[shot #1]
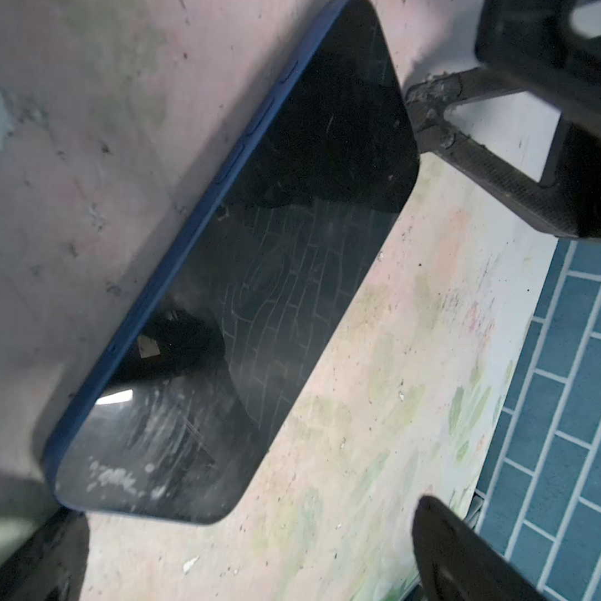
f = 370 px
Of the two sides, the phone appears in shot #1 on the left.
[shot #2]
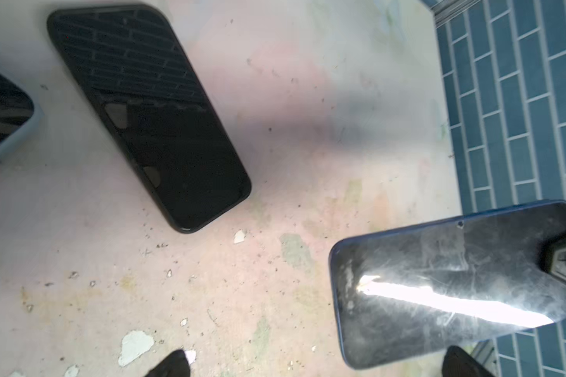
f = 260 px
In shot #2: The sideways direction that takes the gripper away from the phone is right.
